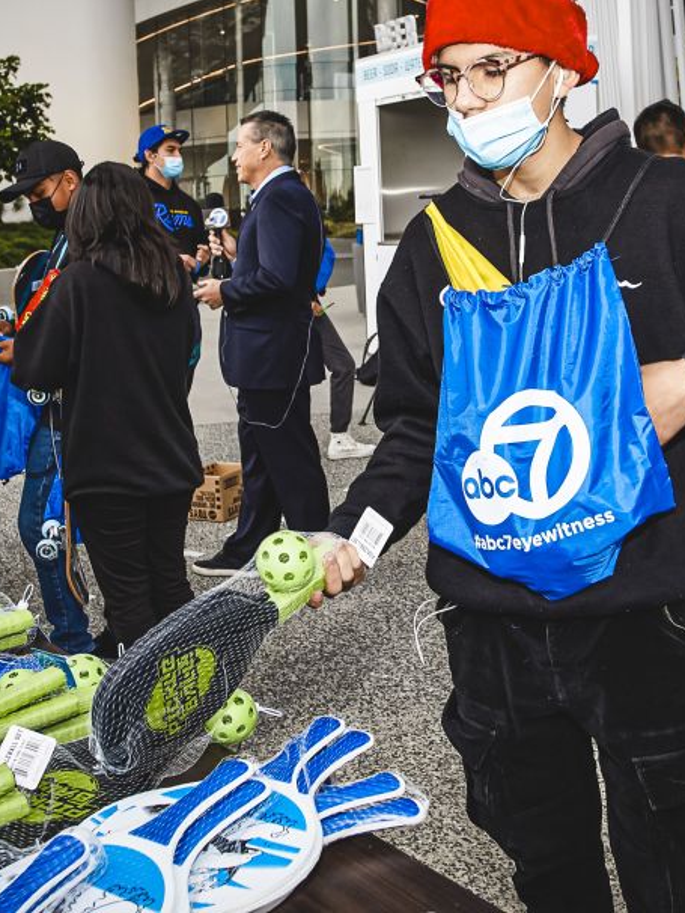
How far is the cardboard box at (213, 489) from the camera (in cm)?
610.5
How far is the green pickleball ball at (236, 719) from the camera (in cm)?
199.3
